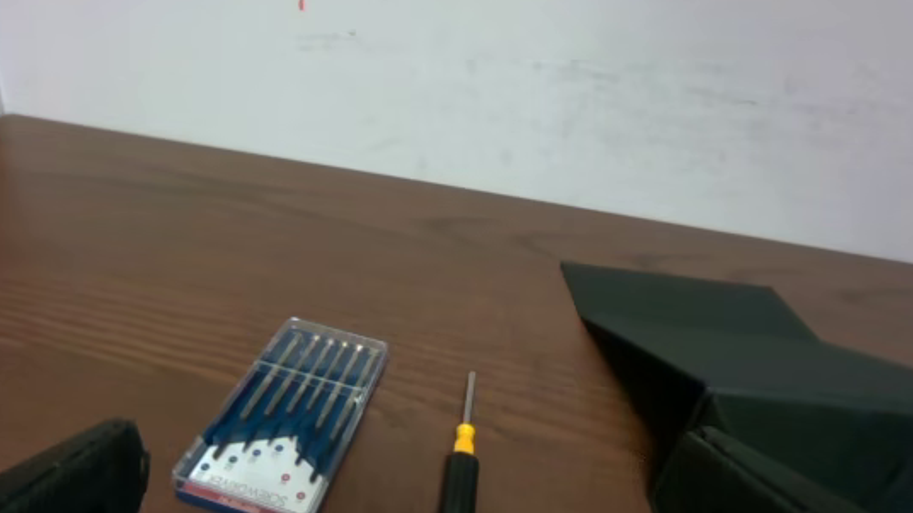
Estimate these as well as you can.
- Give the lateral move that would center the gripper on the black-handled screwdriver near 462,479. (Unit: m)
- right 0.024 m
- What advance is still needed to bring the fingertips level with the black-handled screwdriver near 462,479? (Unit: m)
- 0.129 m
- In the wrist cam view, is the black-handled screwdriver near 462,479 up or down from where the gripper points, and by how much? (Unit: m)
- down 0.149 m
